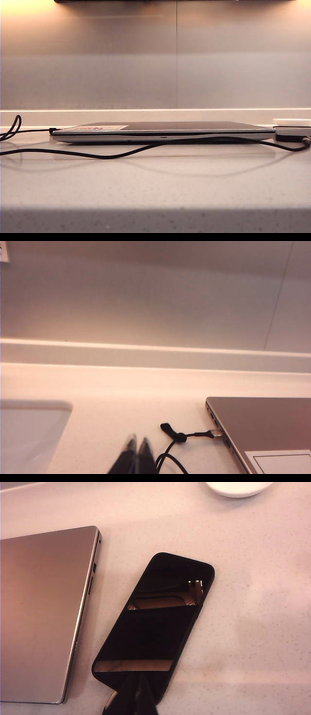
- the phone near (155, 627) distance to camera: 23.5 centimetres.
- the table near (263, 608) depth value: 22.9 centimetres.
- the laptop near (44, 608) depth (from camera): 26.7 centimetres.
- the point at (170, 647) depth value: 22.2 centimetres.
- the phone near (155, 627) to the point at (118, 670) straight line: 5.8 centimetres.
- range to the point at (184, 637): 22.4 centimetres.
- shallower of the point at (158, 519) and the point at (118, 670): The point at (118, 670).
